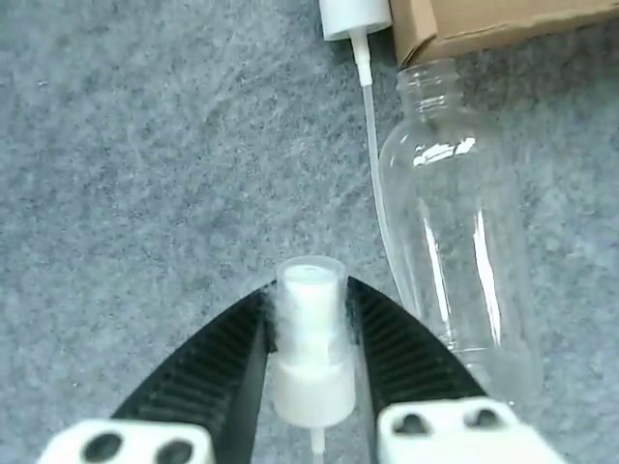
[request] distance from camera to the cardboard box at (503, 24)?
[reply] Estimated at 0.115 m.
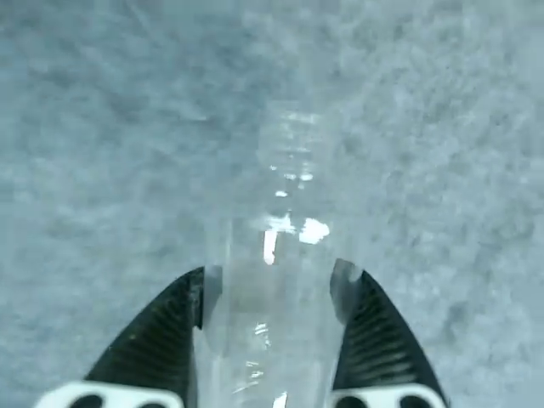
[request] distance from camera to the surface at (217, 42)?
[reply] Estimated at 0.127 m.
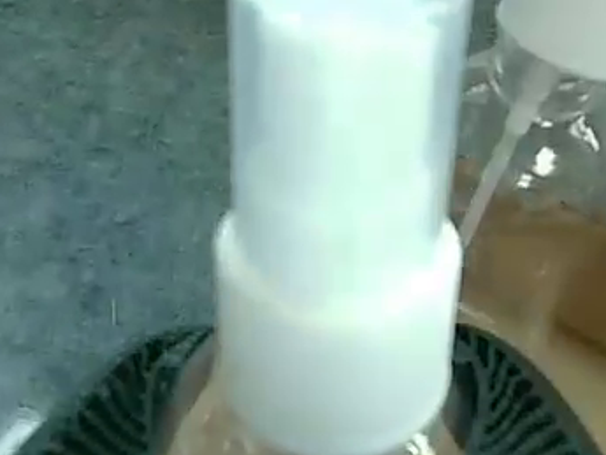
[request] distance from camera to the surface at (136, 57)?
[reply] Estimated at 0.273 m.
